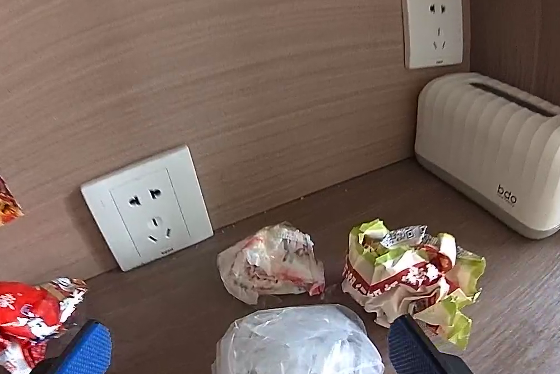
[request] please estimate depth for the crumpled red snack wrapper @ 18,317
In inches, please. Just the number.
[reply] 7
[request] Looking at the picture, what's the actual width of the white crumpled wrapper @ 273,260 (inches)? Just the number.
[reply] 2
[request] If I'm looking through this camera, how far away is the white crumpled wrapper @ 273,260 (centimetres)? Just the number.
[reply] 21
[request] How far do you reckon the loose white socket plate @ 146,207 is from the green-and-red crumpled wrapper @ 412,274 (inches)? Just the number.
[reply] 7
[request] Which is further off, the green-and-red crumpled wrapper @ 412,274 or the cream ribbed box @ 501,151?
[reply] cream ribbed box
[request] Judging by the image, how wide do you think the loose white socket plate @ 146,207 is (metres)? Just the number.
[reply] 0.08
